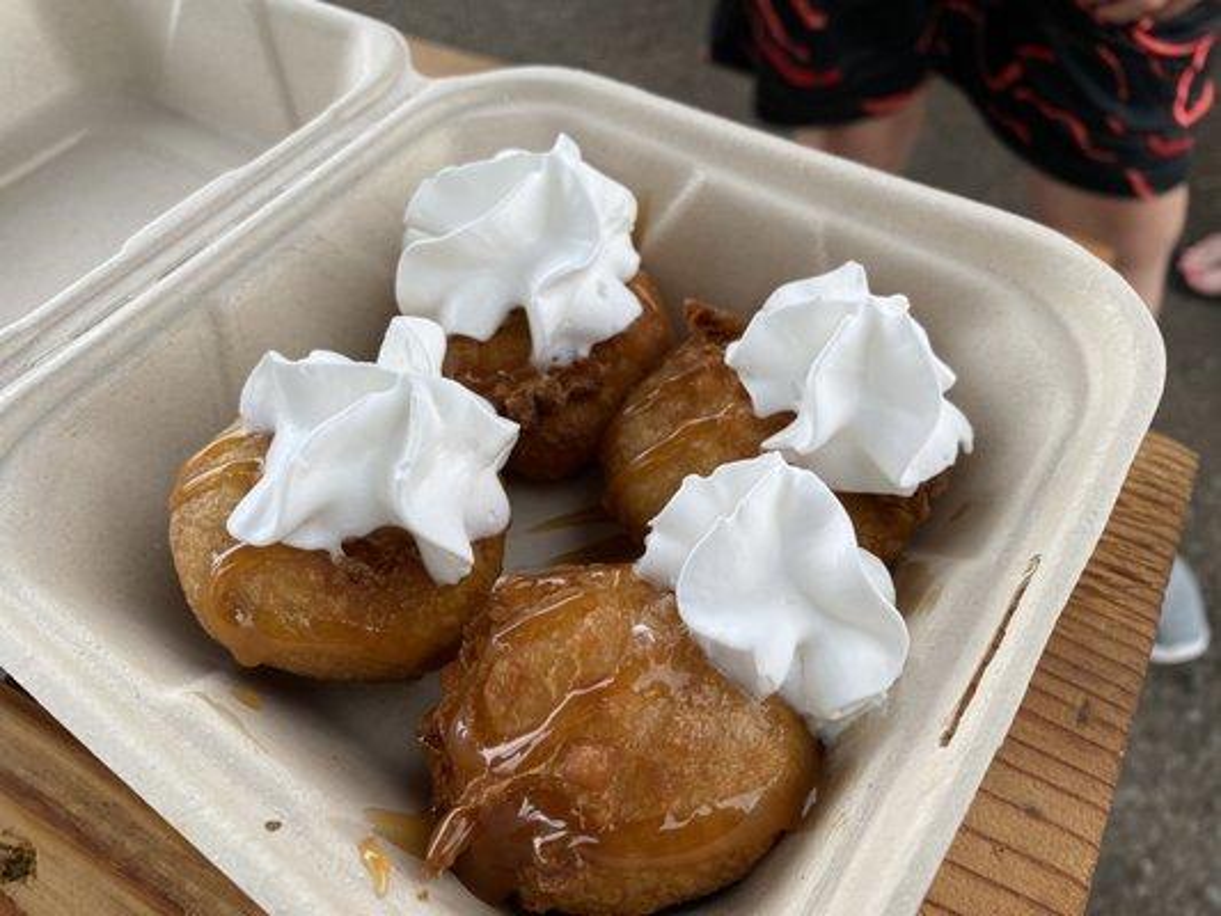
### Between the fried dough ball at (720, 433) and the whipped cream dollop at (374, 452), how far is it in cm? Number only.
6.3

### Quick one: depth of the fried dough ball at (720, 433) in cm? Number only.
34.8

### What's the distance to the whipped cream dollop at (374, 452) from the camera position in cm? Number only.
33.3

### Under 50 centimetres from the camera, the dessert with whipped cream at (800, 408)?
yes

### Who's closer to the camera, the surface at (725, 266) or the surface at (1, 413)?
surface at (1, 413)

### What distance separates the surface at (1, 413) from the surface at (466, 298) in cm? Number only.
8.9

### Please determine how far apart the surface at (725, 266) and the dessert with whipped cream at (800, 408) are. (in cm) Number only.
5.6

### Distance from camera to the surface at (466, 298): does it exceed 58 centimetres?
no

